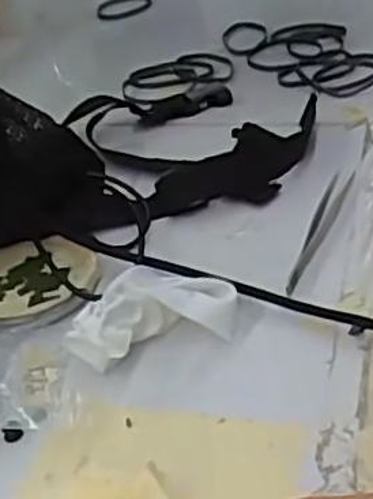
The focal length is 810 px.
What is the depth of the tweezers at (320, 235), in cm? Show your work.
Edges: (352, 171), (290, 295)
Real size parallel to the image plane ≈ 7.9 cm
Size in the image = sqrt((352 - 290)^2 + (295 - 171)^2) = 139 px
Distance from the camera = focal length * real size / size in the image = 810 * 7.9 / 139 = 46.0 cm
